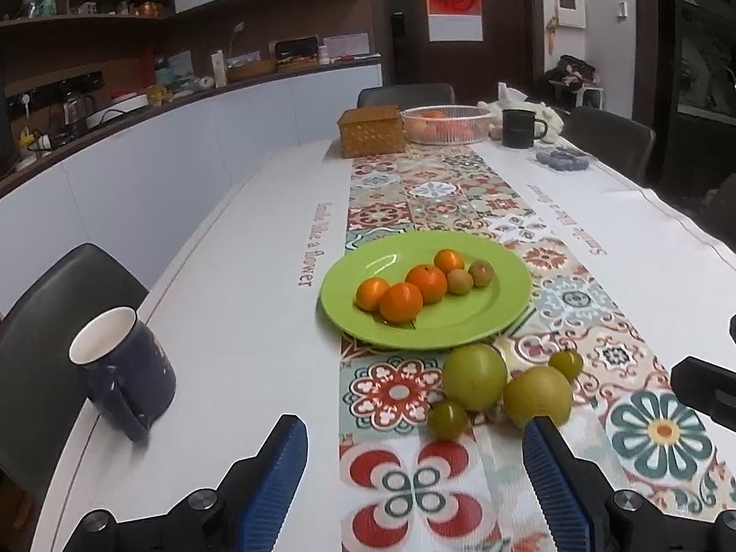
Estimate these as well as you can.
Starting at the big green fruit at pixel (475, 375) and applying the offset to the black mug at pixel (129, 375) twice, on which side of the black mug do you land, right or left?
left
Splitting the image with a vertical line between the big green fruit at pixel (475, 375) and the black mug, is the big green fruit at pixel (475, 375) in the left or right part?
right
